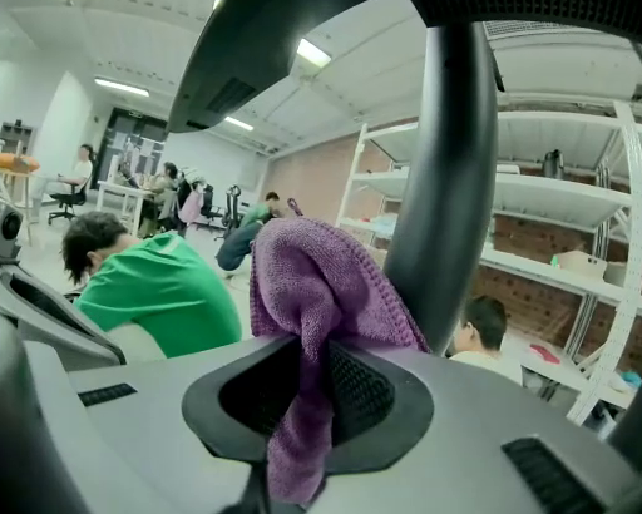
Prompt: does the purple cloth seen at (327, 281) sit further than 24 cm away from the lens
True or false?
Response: False

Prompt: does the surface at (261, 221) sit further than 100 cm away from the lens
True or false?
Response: True

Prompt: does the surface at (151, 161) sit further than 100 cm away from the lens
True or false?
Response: True

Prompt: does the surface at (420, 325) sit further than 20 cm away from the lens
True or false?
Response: False

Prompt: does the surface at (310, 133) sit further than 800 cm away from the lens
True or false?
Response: False

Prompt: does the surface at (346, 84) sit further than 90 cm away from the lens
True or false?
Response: True

